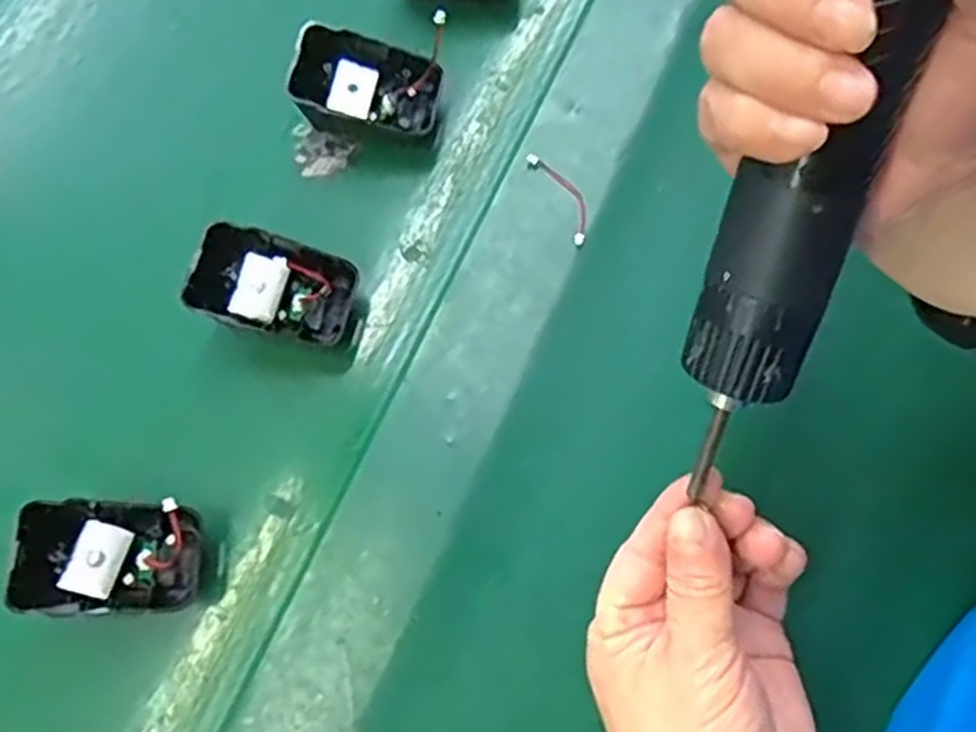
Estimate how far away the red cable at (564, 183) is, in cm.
40.6
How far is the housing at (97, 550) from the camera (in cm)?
34.9
